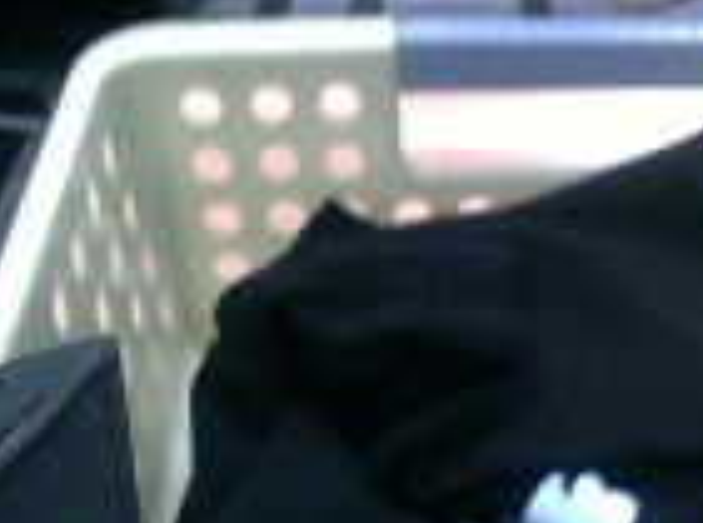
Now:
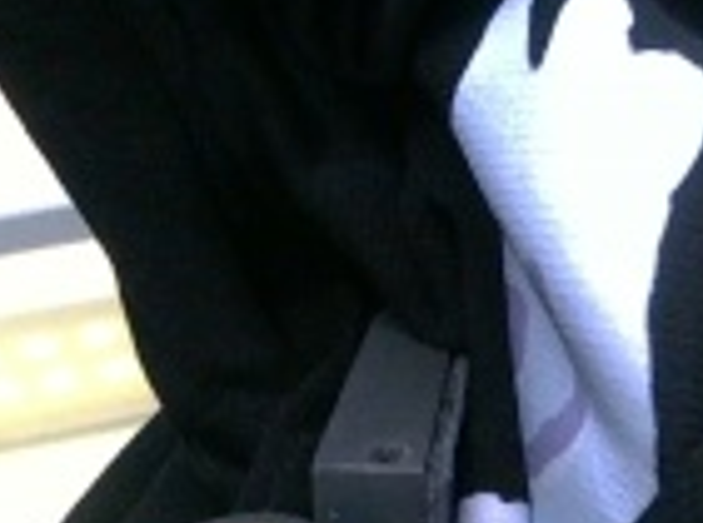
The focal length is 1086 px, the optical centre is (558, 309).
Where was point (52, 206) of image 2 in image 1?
[565, 33]
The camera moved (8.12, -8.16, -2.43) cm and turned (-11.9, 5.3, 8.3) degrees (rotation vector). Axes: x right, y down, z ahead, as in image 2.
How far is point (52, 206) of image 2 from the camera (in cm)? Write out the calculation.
Match in image 1: (565, 33)
Lens distortion: small
Without the rotation = (565, 33) rotated by (11.9, -5.3, -8.3) degrees = (400, -216)
Parallax in y = -216 - 206 = -422 px
Pixels from centre = -216 - 309 = -525 px
Depth = (focal length × move down - pixels from centre × move ahead) / parallax = (1086 × (-8.16) - (-525) × (-2.43)) / (-422) = (-8861.76 - 1275.75) / (-422) = -10137.51 / (-422) = 24.0 cm
